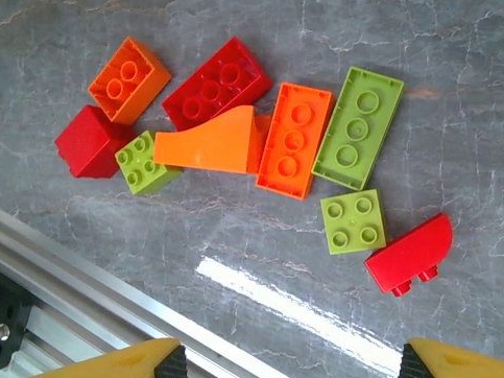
> To stack the lime brick at x=353, y=216 on top of the orange wedge lego at x=228, y=143, which way across the picture must the lime brick at x=353, y=216 be moved, right or left?
Left
> Which half of the frame is the better place to drop a tool that must not touch the lime brick at x=353, y=216, left or right?
Left
> Sweeping upward from the bottom border of the picture, would the lime brick at x=353, y=216 be reached after the orange wedge lego at x=228, y=143?
No
